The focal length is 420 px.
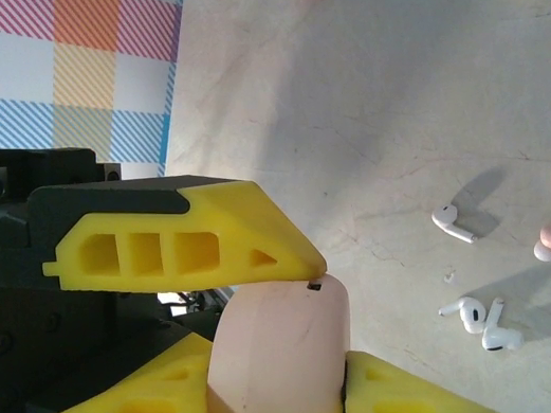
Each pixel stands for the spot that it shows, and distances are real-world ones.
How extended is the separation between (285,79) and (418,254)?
0.738 ft

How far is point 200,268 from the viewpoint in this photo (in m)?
0.101

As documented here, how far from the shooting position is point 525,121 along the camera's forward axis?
24.7 centimetres

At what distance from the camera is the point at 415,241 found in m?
0.310

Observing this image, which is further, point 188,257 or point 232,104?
point 232,104

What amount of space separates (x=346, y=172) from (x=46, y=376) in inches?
11.34

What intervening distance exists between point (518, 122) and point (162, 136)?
0.597 meters

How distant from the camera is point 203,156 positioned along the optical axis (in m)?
0.579

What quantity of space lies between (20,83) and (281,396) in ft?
2.169

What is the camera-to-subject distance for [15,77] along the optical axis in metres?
0.579

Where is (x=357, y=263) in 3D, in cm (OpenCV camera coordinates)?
(7.1, 4.9, 35.6)

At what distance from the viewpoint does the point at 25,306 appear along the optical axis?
11.5cm

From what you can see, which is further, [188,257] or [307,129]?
[307,129]

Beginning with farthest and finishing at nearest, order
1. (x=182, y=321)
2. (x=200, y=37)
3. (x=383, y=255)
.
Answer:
(x=200, y=37)
(x=182, y=321)
(x=383, y=255)

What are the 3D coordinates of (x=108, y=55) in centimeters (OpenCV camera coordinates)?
(-25.6, -23.0, 63.7)

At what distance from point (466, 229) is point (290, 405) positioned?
242mm

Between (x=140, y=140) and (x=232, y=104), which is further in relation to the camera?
(x=140, y=140)

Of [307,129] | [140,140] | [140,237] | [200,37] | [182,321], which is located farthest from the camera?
[140,140]

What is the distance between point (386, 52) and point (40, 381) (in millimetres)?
310

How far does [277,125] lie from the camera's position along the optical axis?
1.445 feet

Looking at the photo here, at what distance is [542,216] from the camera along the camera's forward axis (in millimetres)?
241

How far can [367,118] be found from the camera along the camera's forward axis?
0.344m

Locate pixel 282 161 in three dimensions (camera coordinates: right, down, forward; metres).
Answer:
(0.008, -0.047, 0.436)
